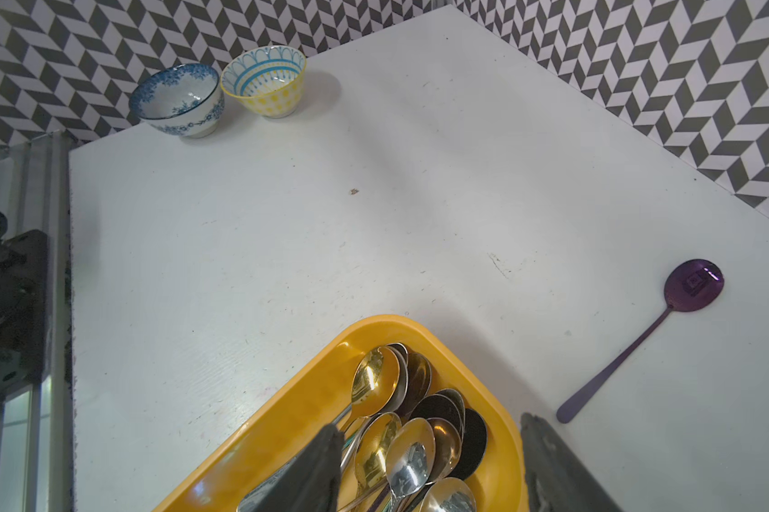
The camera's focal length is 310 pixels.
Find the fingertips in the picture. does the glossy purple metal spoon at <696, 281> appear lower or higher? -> The glossy purple metal spoon at <696, 281> is higher in the picture.
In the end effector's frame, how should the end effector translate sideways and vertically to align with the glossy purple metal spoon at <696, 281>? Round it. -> The gripper should go 29 centimeters right and 7 centimeters down.
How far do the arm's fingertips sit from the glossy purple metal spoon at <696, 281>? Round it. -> That's about 36 centimeters.
